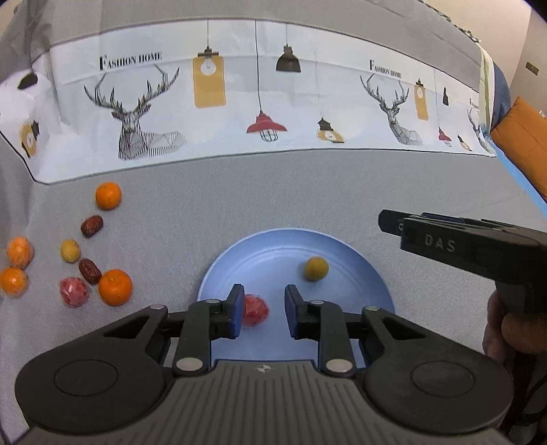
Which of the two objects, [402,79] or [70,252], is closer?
[70,252]

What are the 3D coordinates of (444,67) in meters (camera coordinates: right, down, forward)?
(0.619, -0.561, 0.582)

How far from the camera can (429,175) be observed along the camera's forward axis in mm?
485

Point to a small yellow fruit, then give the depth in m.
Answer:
(70, 250), 0.228 m

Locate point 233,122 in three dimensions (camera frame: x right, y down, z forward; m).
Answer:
(-0.060, -0.200, 0.445)

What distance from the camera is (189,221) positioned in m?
0.309

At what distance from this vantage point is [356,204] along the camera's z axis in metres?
0.374

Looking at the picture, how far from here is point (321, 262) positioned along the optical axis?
0.886 ft

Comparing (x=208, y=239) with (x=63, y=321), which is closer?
(x=63, y=321)

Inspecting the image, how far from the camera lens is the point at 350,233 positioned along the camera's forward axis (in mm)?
331

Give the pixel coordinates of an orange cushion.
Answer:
(526, 136)

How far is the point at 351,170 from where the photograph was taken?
1.424 ft

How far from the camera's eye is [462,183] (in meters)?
0.499

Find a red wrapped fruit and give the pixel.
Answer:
(256, 310)

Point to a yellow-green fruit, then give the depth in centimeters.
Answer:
(317, 269), 26.8 centimeters

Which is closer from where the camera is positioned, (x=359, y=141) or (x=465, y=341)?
(x=465, y=341)

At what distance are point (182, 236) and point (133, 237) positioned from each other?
0.205 feet

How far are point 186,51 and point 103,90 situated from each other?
177 millimetres

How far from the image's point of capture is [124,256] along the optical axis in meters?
0.259

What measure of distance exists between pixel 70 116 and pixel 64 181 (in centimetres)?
14.9

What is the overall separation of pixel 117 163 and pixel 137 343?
0.388 metres
